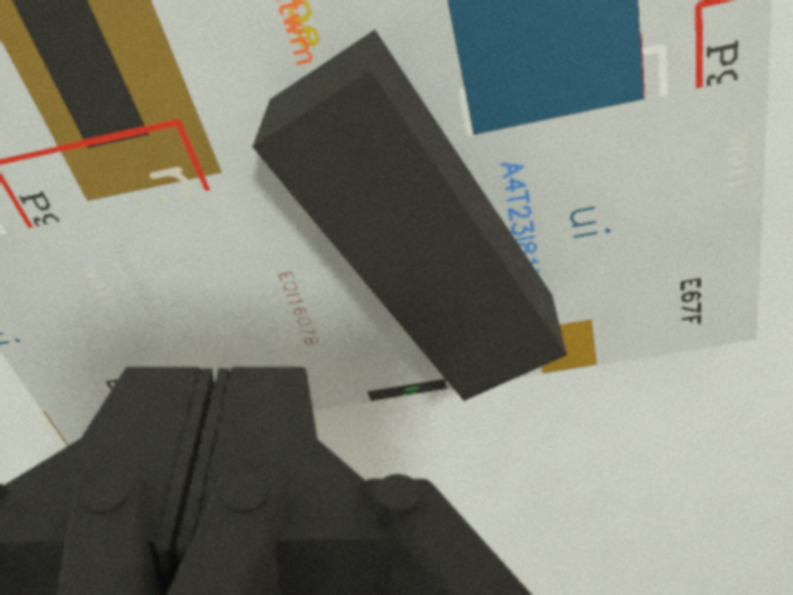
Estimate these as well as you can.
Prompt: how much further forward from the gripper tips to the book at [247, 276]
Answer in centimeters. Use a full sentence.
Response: Only counting the approach direction, the book at [247, 276] is forward of the fingertip plane by 7.8 centimeters.

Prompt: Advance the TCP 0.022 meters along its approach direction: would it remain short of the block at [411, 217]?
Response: Yep

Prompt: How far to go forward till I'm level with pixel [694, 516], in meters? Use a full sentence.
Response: The fingertips would draw even with pixel [694, 516] after a forward move of 0.087 meters.

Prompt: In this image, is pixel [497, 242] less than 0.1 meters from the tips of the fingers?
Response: Yep

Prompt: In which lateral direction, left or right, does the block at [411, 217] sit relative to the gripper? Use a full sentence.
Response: For alignment with the block at [411, 217], the direction of travel is right.

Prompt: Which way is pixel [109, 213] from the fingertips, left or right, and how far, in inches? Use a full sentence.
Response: Lining my fingers up with pixel [109, 213] takes a sideways move of 1.5 inches left.

